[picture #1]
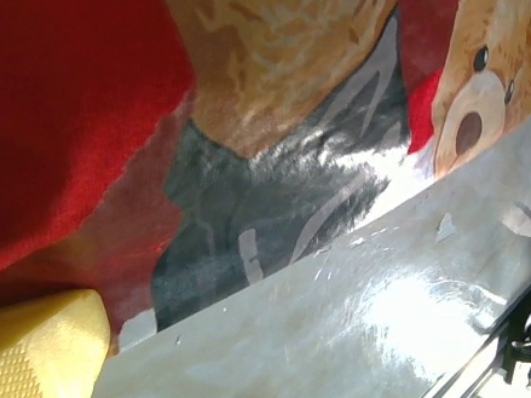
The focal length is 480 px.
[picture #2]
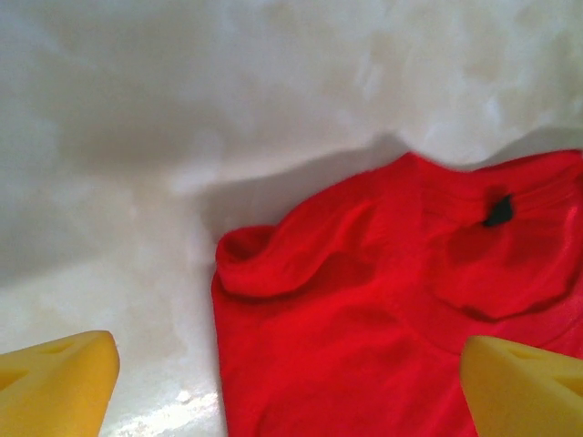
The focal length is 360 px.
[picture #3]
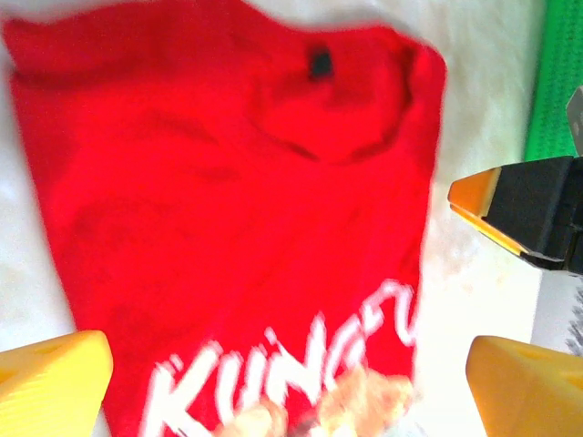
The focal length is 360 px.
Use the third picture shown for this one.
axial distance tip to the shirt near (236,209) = 0.104m.
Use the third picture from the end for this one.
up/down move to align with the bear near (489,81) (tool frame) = Up by 0.015m.
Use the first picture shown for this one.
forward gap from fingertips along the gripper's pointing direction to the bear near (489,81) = 0.101m.
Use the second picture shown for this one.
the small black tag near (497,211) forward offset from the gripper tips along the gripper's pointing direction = 0.100m.
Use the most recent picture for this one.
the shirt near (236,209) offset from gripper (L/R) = Left by 0.027m.
